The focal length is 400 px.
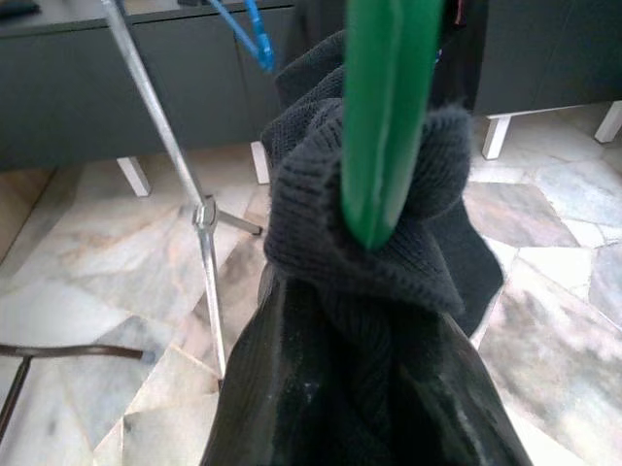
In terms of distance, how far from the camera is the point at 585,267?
96.7 centimetres

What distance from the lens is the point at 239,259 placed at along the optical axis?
1044 millimetres

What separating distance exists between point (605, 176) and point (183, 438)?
4.359ft

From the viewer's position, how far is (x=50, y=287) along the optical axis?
1021 mm

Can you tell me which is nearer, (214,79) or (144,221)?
(214,79)

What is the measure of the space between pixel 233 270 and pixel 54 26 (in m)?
0.65

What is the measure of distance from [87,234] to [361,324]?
1277 millimetres

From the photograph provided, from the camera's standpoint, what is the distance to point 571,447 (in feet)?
2.34

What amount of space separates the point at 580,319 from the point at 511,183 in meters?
0.46

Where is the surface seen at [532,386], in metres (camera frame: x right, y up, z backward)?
(0.433, -0.305, -0.787)

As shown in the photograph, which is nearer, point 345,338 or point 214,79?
point 345,338

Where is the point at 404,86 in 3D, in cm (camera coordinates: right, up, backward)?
(1.3, 2.1, -5.6)

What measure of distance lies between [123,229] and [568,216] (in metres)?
1.26

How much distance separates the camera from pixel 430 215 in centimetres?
6.7

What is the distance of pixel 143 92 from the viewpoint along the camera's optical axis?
0.54 metres

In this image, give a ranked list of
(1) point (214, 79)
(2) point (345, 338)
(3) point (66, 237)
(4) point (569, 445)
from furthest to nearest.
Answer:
(3) point (66, 237)
(1) point (214, 79)
(4) point (569, 445)
(2) point (345, 338)

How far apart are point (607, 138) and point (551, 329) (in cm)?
77.2

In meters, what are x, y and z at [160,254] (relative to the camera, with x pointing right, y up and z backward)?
(-0.423, -0.055, -1.072)

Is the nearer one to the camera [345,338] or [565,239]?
[345,338]

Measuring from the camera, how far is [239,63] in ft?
2.86

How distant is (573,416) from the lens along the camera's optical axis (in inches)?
29.42

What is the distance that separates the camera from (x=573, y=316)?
0.89 meters

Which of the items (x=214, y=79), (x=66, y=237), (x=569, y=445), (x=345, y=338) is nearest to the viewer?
(x=345, y=338)
